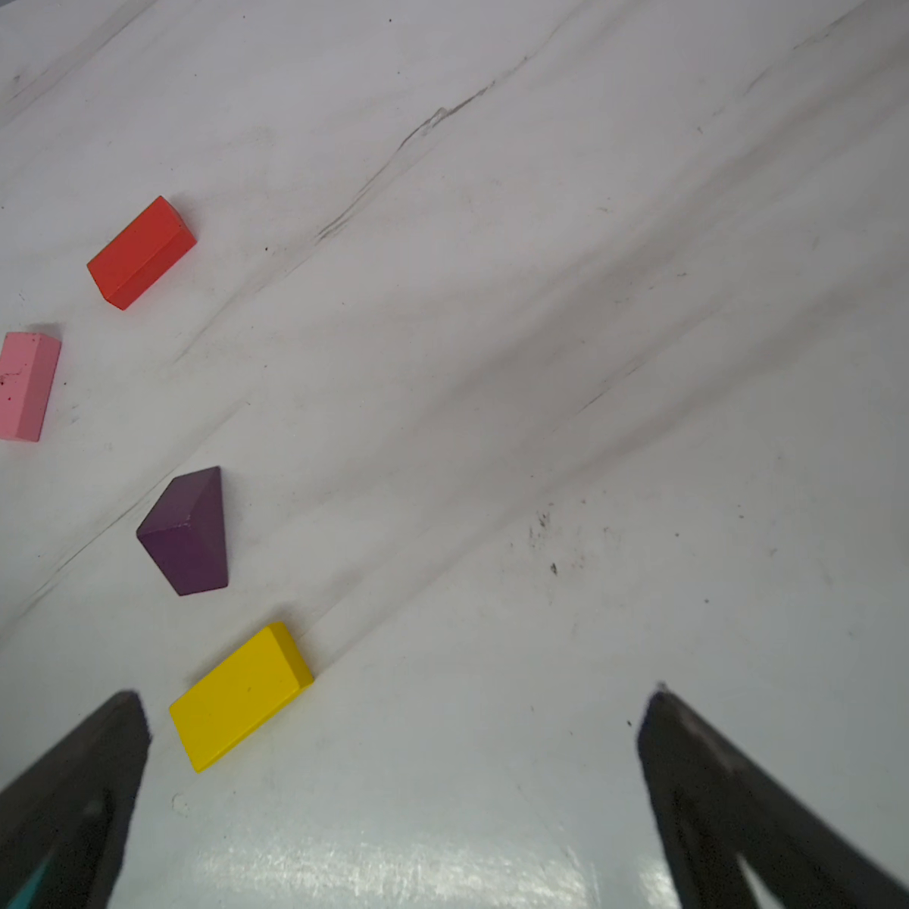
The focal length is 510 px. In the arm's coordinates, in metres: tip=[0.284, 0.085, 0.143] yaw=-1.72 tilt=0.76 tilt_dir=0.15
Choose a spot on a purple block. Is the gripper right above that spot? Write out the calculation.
Purple block: at (182, 528)
Going straight down, the gripper lands at: (469, 633)
Gap right in the picture ≈ -0.125 m
Gap up in the picture ≈ 0.044 m
Picture right, in the arm's axes = (cos(yaw), sin(yaw)) = (cos(-1.72), sin(-1.72)) = (-0.149, -0.989)
Picture up, in the arm's axes = (-sin(yaw), cos(yaw)) = (0.989, -0.149)
Move = gap right × picture right + gap up × picture up = -0.125 × (-0.149, -0.989) + 0.044 × (0.989, -0.149) = (0.062, 0.117) m
Goal = tip + move = (0.284, 0.085) + (0.062, 0.117) = (0.346, 0.202) m
Distance to move = √(0.062² + 0.117²) = 0.132 m
Lined up (within 0.02 m)? 0.132 ≥ 0.02, so no
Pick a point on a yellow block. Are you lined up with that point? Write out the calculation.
Yellow block: at (263, 673)
Going straight down, the gripper lands at: (469, 633)
Gap right in the picture ≈ -0.089 m
Gap up in the picture ≈ -0.015 m
Picture right, in the arm's axes = (cos(yaw), sin(yaw)) = (cos(-1.72), sin(-1.72)) = (-0.149, -0.989)
Picture up, in the arm's axes = (-sin(yaw), cos(yaw)) = (0.989, -0.149)
Move = gap right × picture right + gap up × picture up = -0.089 × (-0.149, -0.989) + (-0.015) × (0.989, -0.149) = (-0.002, 0.090) m
Goal = tip + move = (0.284, 0.085) + (-0.002, 0.090) = (0.282, 0.175) m
Distance to move = √((-0.002)² + 0.090²) = 0.090 m
Lined up (within 0.02 m)? 0.090 ≥ 0.02, so no
